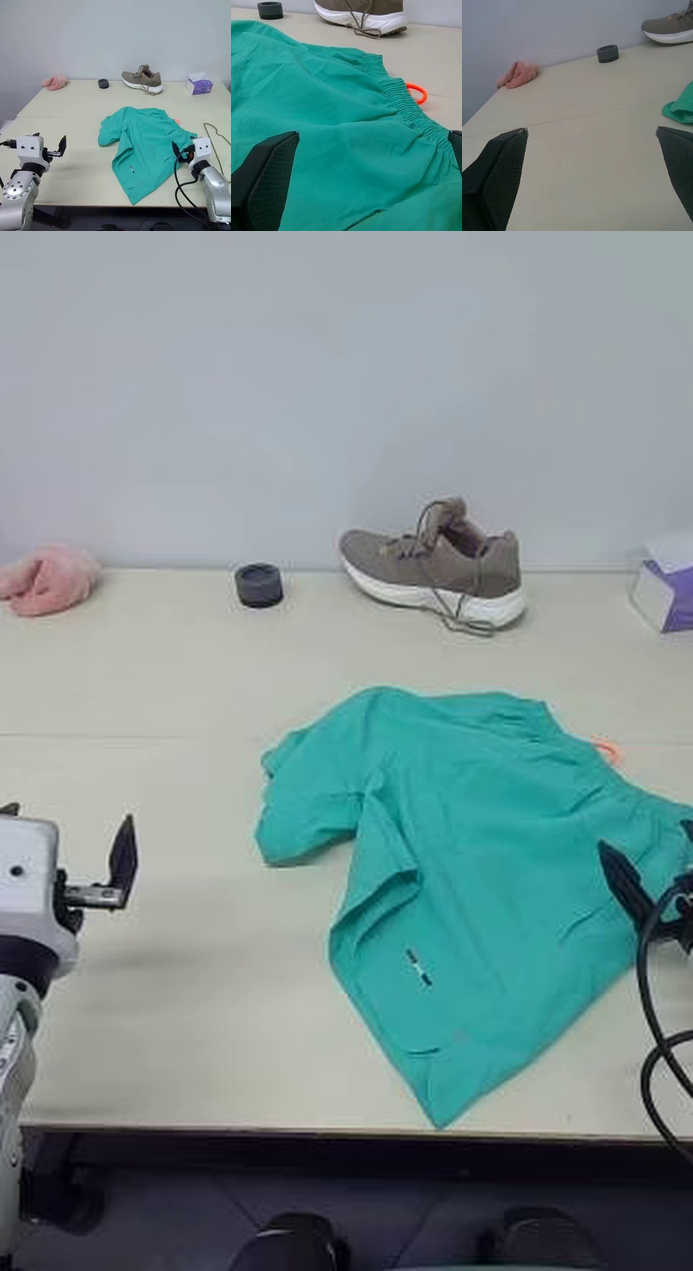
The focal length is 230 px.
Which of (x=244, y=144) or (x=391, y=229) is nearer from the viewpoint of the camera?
(x=391, y=229)

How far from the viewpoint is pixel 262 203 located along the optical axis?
0.215 feet

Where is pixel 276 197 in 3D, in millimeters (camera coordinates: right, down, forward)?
(-23, 28, 76)

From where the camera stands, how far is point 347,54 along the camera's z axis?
0.333 meters

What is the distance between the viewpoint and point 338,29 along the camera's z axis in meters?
0.510

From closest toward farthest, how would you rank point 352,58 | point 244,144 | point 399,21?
1. point 244,144
2. point 352,58
3. point 399,21

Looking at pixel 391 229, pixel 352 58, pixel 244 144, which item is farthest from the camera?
pixel 352 58

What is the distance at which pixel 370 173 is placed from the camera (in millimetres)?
162

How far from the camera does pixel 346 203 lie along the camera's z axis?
15.0 cm

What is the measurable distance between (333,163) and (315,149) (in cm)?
1.8

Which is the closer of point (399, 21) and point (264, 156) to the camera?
point (264, 156)

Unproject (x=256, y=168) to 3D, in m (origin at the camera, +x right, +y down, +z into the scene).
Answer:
(-0.027, 0.016, 0.068)

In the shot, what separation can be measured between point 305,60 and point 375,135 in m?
0.162

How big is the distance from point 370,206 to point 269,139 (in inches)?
3.61

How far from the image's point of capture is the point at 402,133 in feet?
0.630

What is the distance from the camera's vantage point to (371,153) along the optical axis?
7.01 inches

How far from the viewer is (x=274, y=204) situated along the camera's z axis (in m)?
0.074

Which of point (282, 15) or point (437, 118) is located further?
point (282, 15)

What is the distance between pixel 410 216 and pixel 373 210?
24mm

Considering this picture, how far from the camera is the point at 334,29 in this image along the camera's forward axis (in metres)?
0.514

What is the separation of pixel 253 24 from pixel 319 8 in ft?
0.755

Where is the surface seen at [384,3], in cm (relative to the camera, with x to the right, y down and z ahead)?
(7.6, -22.8, 45.4)

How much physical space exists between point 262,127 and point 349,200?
0.353 feet
